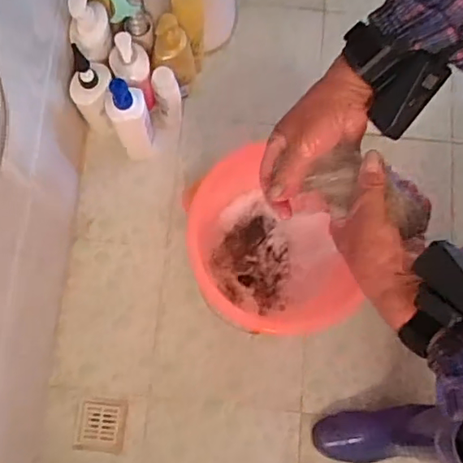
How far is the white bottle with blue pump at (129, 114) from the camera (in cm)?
98.7
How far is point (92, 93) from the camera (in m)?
0.956
